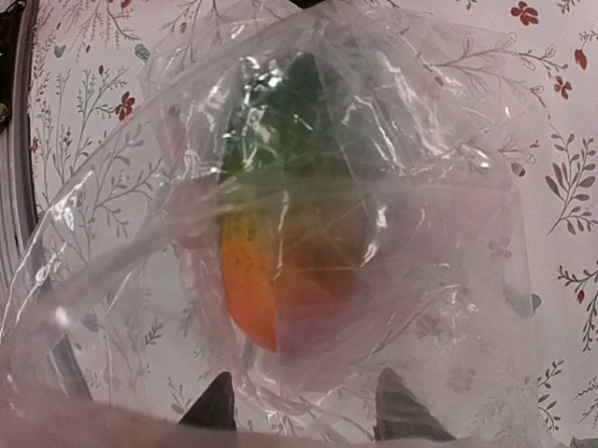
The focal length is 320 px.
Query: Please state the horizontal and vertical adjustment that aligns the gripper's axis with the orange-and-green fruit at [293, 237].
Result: left 4 millimeters; up 23 millimeters
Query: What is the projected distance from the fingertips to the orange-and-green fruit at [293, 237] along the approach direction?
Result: 60 millimeters
